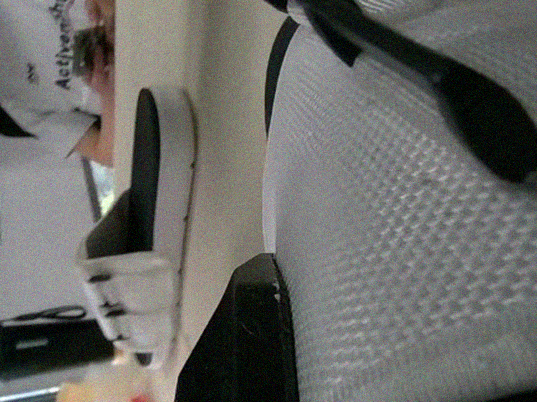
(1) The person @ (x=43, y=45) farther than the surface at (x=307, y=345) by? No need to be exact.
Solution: Roughly 36 inches.
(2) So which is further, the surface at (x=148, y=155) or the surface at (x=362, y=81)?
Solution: The surface at (x=148, y=155).
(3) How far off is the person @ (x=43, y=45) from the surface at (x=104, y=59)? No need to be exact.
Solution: Roughly 8 inches.
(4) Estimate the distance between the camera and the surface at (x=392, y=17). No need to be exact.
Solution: Roughly 3 inches.
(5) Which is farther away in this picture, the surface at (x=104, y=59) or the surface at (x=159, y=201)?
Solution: The surface at (x=104, y=59).
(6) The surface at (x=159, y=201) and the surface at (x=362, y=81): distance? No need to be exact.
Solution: Roughly 11 inches.
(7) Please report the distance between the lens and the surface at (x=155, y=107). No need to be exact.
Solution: Roughly 13 inches.
